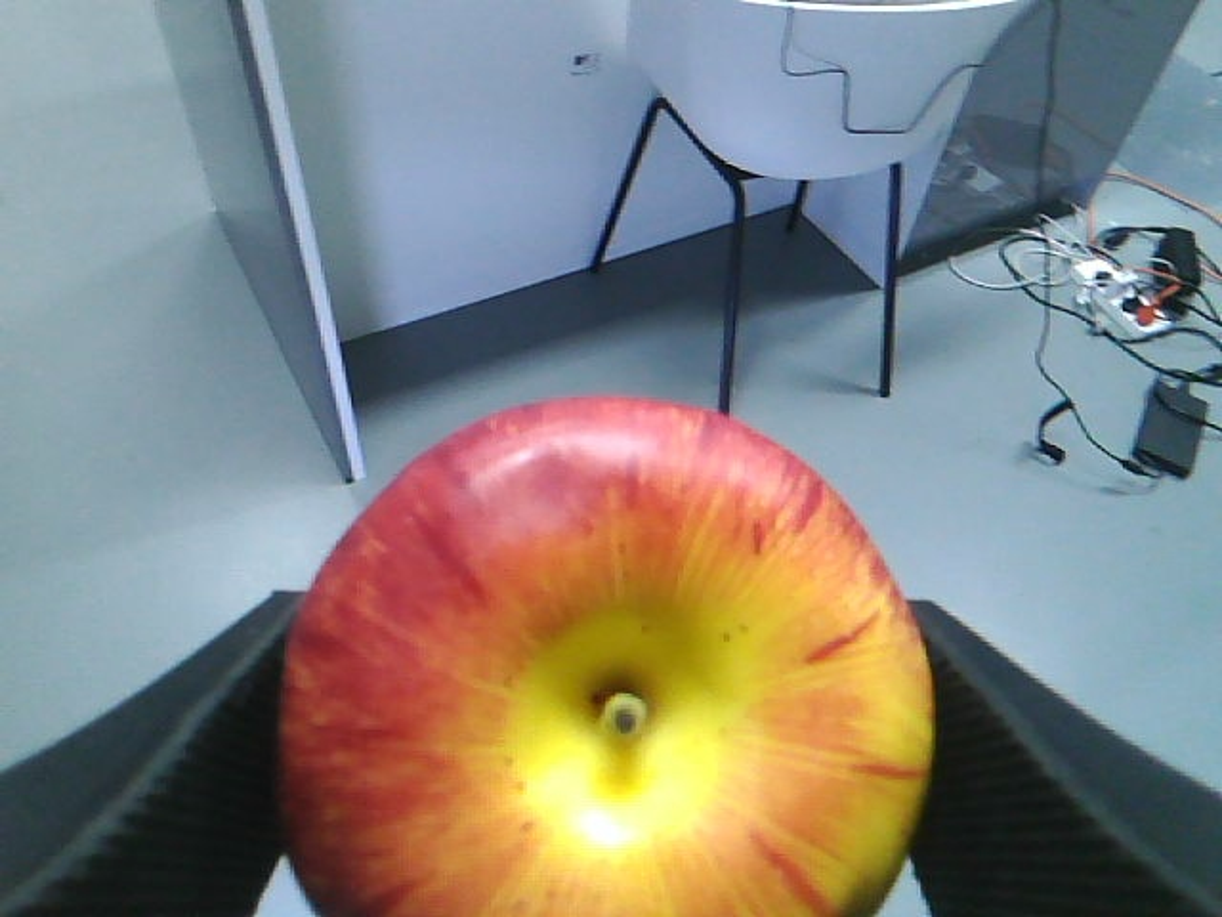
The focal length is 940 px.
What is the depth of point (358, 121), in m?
1.438
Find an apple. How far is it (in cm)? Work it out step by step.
Location: (606, 671)
Endpoints: (287, 658), (925, 658)
Size in the image = 925 − 287 = 638 px
Real size ≈ 6.9 cm
Depth = focal length × real size ÷ size in the image = 940 × 6.9 ÷ 638 = 10.2 cm
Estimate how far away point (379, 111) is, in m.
1.443
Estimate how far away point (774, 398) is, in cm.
176.5
